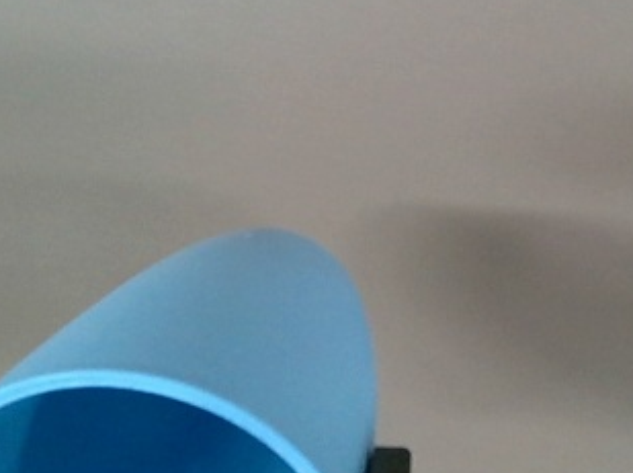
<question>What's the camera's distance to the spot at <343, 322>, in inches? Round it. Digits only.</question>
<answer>7</answer>
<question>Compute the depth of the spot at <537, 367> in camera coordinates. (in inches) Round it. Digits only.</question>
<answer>13</answer>
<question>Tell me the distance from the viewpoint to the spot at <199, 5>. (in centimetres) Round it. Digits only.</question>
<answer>32</answer>
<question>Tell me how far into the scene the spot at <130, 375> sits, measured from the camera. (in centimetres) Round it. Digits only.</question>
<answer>12</answer>
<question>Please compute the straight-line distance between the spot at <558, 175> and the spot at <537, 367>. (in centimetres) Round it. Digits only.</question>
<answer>9</answer>
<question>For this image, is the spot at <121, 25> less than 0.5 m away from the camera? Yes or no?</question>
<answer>Yes.</answer>
